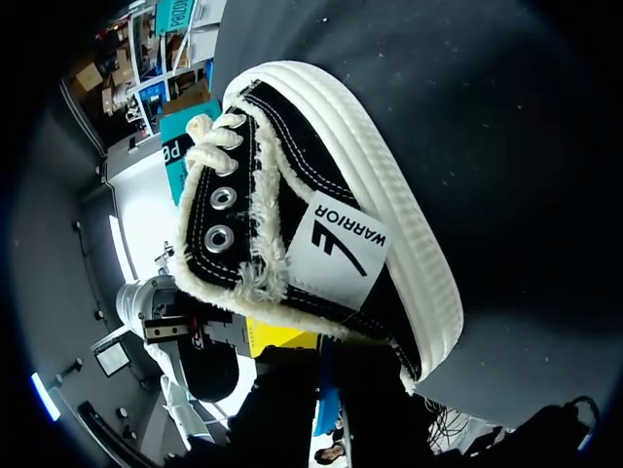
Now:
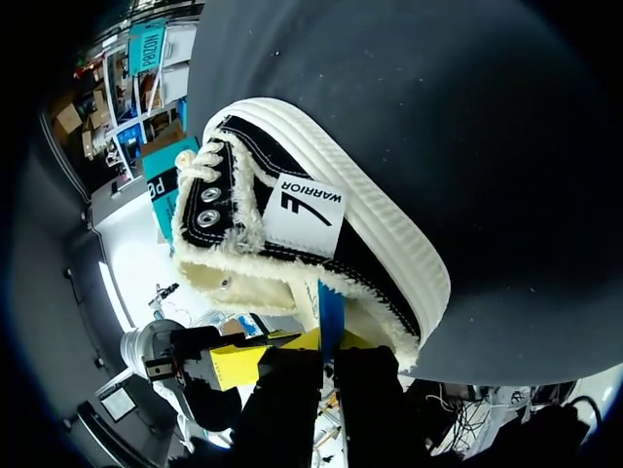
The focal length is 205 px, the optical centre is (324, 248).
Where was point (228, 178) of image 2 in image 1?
[247, 176]
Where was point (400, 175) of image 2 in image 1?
[460, 204]
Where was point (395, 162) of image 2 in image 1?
[458, 188]
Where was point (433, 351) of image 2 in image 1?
[436, 375]
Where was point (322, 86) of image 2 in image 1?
[381, 69]
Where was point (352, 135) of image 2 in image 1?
[411, 139]
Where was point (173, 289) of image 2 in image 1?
hidden
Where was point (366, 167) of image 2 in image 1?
[420, 182]
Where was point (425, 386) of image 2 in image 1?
hidden
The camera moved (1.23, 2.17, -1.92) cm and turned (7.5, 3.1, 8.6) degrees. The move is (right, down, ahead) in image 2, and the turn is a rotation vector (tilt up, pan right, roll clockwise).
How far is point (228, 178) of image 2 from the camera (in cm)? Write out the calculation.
Match in image 1: (247, 176)
Lens distortion: too large to triangulate
Estimated depth ≈ 10.0 cm
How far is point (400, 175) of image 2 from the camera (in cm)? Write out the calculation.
Match in image 1: (460, 204)
Lens distortion: too large to triangulate
Estimated depth ≈ 10.0 cm
